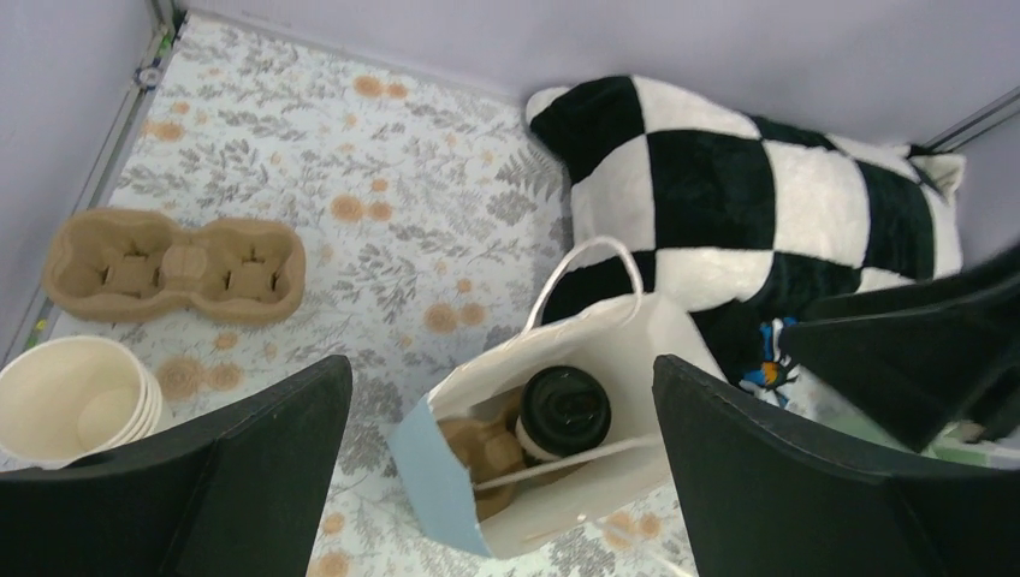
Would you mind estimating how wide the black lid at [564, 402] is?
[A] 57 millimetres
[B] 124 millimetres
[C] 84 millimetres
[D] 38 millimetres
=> [C]
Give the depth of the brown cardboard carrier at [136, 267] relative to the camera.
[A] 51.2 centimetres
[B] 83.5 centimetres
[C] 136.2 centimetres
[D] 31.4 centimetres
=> [A]
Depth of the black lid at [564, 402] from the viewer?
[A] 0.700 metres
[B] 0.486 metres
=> [B]
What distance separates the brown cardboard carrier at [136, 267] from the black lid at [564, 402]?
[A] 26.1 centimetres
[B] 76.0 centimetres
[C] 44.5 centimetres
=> [C]
